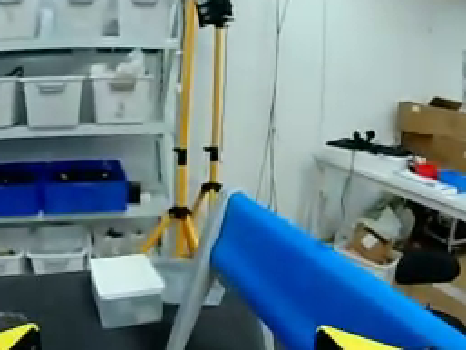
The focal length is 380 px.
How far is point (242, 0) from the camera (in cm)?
232.1
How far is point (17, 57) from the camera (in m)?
1.948
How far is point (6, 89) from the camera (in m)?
1.547
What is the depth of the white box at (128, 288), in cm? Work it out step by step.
Real span ~ 11.0 cm
Edge pixels: (94, 294), (164, 283)
Apparent span = sqrt((164 - 94)**2 + (294 - 283)**2) = 71 px
Distance = focal length * real span / apparent span = 380 * 11.0 / 71 = 58.9 cm
